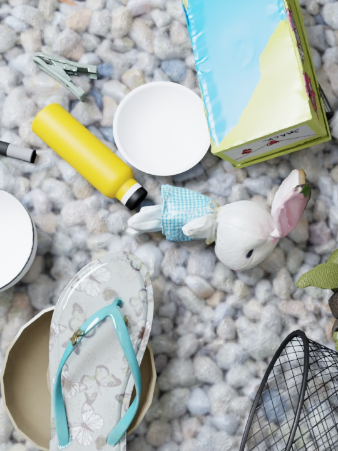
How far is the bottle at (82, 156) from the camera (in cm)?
64.3
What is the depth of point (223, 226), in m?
0.569
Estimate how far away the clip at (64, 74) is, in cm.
67.0
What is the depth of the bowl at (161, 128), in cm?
65.8
